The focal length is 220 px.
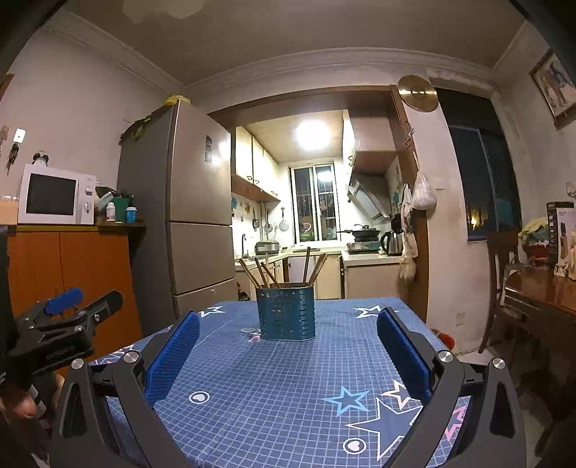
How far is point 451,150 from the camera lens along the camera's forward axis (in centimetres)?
119.3

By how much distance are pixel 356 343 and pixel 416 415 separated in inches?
10.56

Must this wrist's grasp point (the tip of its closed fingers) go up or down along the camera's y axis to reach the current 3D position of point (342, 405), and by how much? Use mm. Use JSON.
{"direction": "down", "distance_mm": 201}

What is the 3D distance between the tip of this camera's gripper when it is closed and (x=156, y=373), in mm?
84

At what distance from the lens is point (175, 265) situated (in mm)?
942

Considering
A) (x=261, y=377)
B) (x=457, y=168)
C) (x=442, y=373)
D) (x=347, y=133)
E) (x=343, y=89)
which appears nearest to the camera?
(x=442, y=373)

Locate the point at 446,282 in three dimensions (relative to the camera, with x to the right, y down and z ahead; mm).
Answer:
(1104, 259, 1236)

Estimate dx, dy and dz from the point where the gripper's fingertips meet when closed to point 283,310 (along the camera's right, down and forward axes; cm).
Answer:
(-1.1, 12.2, 39.7)

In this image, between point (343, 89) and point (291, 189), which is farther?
point (291, 189)

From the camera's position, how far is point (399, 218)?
4.707 ft

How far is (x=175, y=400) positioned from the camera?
0.266 m

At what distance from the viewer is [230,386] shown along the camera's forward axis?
32.7cm

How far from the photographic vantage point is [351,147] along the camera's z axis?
185.6 cm

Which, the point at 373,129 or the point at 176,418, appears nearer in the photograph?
the point at 176,418

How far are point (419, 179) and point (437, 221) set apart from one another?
30.8cm

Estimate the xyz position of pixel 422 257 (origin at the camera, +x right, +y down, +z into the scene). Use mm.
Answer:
(918, 88, 1317)

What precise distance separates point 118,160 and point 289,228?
2846mm

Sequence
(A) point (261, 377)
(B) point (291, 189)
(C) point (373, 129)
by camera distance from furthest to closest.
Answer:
(B) point (291, 189)
(C) point (373, 129)
(A) point (261, 377)

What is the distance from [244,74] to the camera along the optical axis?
1.492 metres

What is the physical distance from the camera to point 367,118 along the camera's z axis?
158.8 centimetres

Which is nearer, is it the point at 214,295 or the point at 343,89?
the point at 214,295

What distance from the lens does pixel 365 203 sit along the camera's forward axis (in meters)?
2.618

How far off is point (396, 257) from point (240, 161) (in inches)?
68.14

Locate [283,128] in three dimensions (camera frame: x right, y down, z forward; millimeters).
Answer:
(-49, -1407, 2422)

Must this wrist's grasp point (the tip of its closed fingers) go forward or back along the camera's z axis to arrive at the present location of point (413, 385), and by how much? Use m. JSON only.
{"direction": "back", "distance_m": 0.063}

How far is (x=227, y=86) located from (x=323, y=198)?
2494mm

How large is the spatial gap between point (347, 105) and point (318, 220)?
7.541ft
